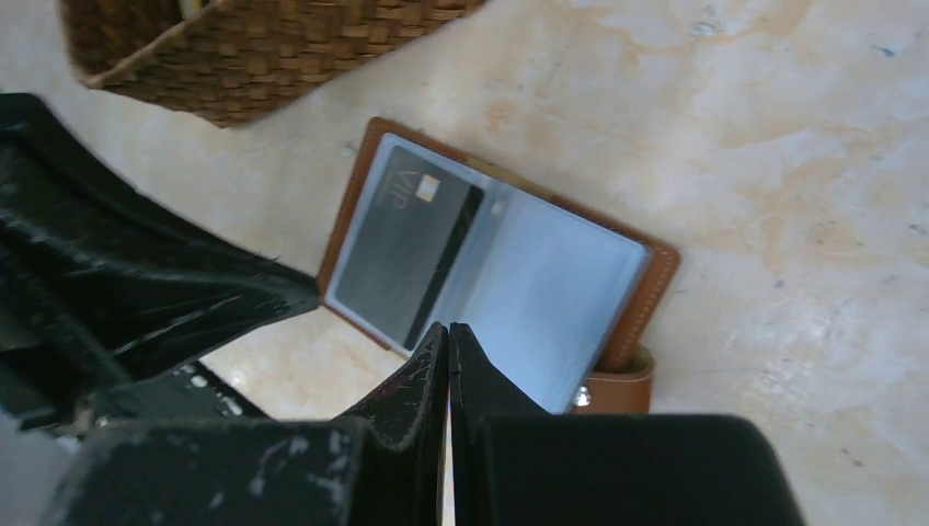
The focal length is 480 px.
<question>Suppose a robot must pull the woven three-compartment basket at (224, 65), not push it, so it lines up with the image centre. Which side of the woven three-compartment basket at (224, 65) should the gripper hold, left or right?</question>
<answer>right</answer>
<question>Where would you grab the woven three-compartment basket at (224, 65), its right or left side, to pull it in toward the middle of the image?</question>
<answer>right</answer>
